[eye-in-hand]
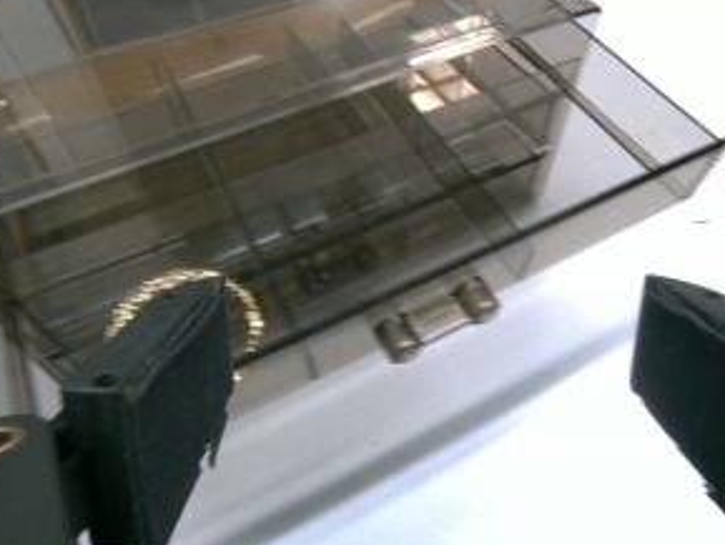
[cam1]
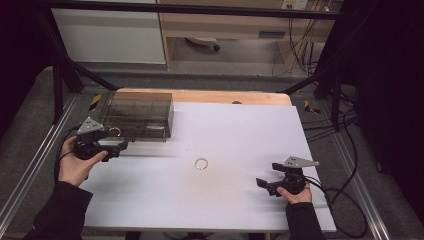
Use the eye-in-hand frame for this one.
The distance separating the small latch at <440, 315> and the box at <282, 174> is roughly 7.7 centimeters.
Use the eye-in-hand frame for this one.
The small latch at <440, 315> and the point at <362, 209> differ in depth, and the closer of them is the small latch at <440, 315>.
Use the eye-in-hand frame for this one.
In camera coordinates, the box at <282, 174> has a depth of 18.7 centimeters.
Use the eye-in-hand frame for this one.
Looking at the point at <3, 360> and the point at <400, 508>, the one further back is the point at <400, 508>.
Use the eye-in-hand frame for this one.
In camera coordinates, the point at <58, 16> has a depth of 23.0 centimeters.
